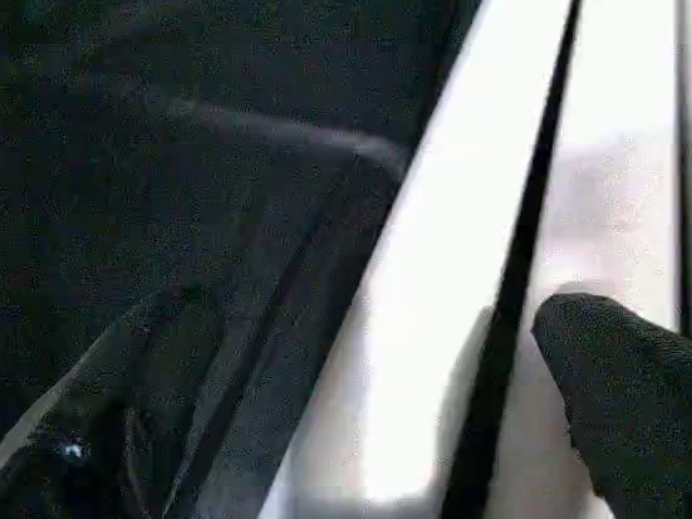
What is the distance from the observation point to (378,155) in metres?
0.20

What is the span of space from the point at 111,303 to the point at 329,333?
8.0cm

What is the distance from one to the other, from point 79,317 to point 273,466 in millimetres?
88

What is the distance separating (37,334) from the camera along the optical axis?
173mm

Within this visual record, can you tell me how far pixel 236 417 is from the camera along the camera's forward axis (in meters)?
0.16

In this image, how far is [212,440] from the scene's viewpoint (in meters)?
0.15

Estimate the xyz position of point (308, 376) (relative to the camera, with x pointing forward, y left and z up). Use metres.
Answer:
(0.161, 0.012, -0.038)

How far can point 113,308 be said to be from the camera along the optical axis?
0.576 feet

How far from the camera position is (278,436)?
15.4cm

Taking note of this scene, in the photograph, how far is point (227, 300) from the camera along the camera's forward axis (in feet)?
0.57

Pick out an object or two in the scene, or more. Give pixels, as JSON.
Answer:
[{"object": "leg", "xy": [443, 277]}]

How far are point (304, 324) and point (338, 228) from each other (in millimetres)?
39

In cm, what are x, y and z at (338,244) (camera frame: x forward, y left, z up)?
(18.2, 0.3, 0.5)

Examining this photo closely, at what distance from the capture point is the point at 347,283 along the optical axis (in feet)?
0.57
